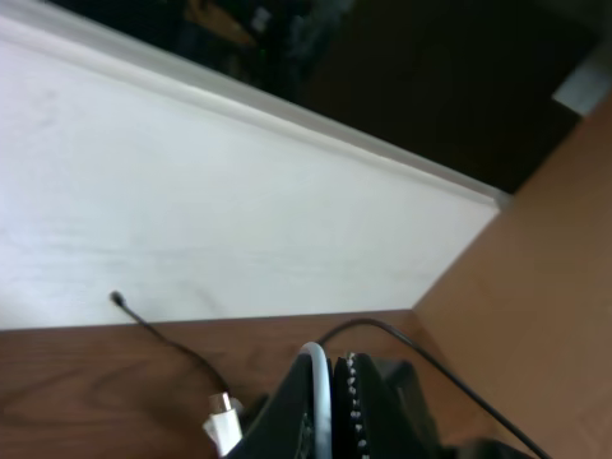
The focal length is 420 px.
If I'm looking through this camera, how far away is the spot at pixel (522, 397)? In mm, please. A rough figure will do. Leave out the unit.
866
What's the spatial distance between the spot at pixel (357, 333) and the spot at pixel (471, 351)? In mm, please. A rough figure will do. Leave out the unit.
294
What depth would a depth sensor at the camera report for the spot at pixel (235, 91)? In mm, please. A rough figure will do. Leave out the unit.
478
Depth order question: does the spot at pixel (471, 351) come after the spot at pixel (337, 51) going away from the camera? (yes/no)
Yes
What is the depth value of the spot at pixel (589, 270)? In mm, please. A rough figure will do. Leave out the unit.
793
